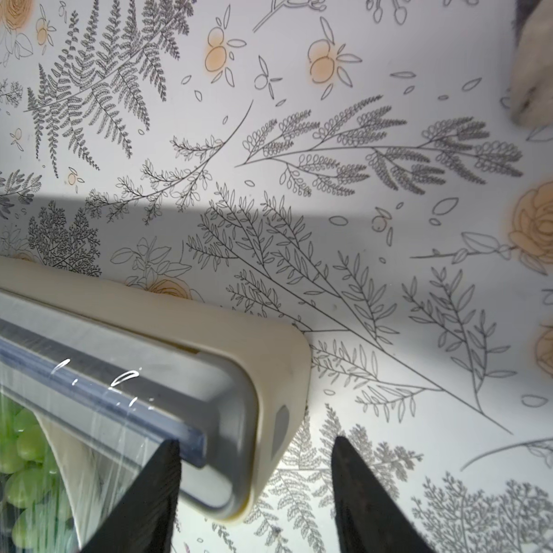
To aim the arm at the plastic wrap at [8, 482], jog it 15.0 cm left and 10.0 cm down.
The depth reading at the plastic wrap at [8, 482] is 18.9 cm.
